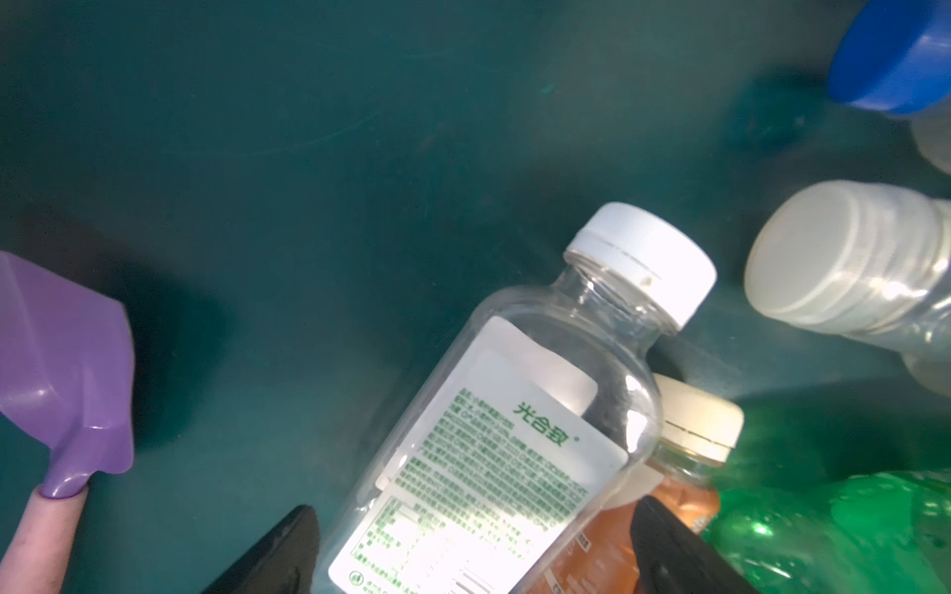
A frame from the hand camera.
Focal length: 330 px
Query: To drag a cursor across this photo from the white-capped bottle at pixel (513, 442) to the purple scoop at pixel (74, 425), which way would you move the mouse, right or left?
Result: Left
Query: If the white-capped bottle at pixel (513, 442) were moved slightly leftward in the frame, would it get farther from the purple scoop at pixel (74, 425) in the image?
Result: No
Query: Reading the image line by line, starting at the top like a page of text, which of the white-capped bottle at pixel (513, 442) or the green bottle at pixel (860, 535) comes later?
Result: The green bottle
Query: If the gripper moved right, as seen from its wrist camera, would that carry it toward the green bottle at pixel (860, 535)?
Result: Yes
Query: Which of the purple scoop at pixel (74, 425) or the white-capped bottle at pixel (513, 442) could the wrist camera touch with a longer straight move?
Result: The purple scoop
